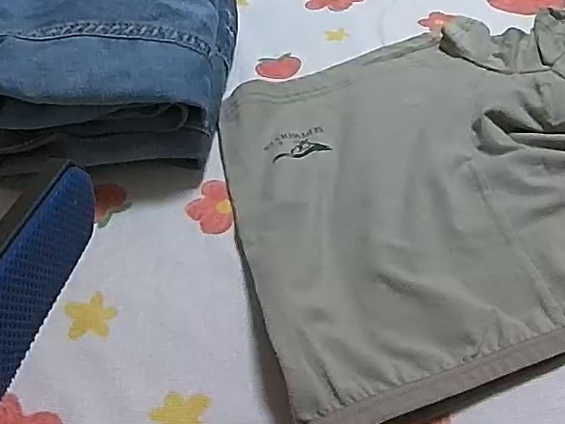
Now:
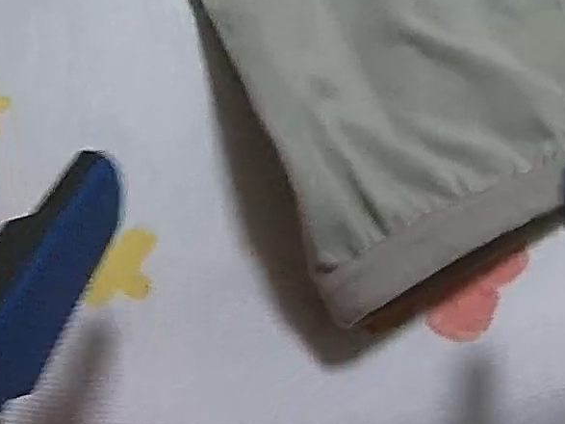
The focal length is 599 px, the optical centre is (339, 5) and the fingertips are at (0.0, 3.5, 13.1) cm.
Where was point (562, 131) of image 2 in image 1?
[485, 340]
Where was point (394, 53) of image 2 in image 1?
[373, 288]
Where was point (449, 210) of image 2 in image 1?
[389, 392]
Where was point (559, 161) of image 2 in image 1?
[477, 360]
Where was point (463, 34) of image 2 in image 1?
[425, 273]
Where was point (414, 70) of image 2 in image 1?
[385, 300]
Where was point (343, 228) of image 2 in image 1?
[315, 401]
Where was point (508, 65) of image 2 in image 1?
[455, 294]
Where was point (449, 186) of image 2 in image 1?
[391, 378]
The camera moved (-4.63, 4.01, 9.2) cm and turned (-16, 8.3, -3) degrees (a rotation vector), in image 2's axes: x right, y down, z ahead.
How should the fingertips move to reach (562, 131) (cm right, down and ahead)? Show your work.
Match in image 1: (485, 340)
Lens distortion: significant, but it mostly cancels in the depth
Without the rotation = (485, 340) rotated by (16, -8.3, 3) degrees = (374, 145)
Shift in x = 374 - 562 = -188 px
Pixels from centre = 374 - 339 = 35 px
Depth = (focal length · move right - pixels from centre · move ahead) / shift = (599 · (-4.63) - 35 · 9.2) / (-188) = (-2773.37 - 322) / (-188) = -3095.37 / (-188) = 16.5 cm
Right of the camera ≈ 6.5 cm
Down from the camera ≈ 3.7 cm
Offset = (right, down, depth) - fingertips = (6.5, 3.7, 16.5) - (0.0, 3.5, 13.1) = (6.5, 0.2, 3.4) cm
If I closed now, would that point be between the fingertips? no
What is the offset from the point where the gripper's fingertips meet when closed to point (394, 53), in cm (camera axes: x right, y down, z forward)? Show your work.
Match in image 1: (373, 288)
Lens distortion: significant, but it mostly cancels in the depth
Without the rotation = (373, 288) rotated by (16, -8.3, 3) degrees = (277, 103)
Shift in x = 277 - 394 = -117 px
Pixels from centre = 277 - 339 = -62 px
Depth = (focal length · move right - pixels from centre · move ahead) / shift = (599 · (-4.63) - (-62) · 9.2) / (-117) = (-2773.37 - (-570.4)) / (-117) = -2202.97 / (-117) = 18.8 cm
Right of the camera = (x - centre x) · depth / focal length = (394 - 339) · 18.8 / 599 = 1.7 cm
Down from the camera = (y - centre y) · depth / focal length = (53 - 5) · 18.8 / 599 = 1.5 cm
Offset = (right, down, depth) - fingertips = (1.7, 1.5, 18.8) - (0.0, 3.5, 13.1) = (1.7, -2.0, 5.7) cm
If I closed now, would that point be between the fingertips? no
